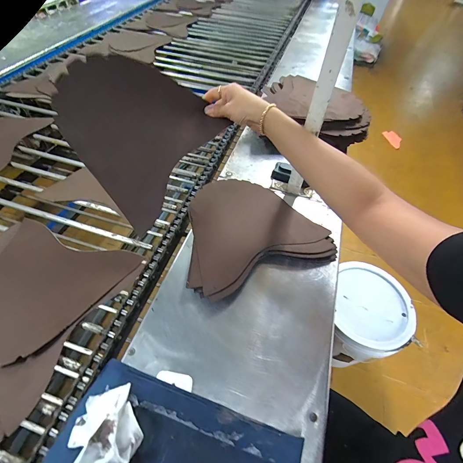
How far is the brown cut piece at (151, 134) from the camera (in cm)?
44.6
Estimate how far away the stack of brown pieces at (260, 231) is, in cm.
54.5
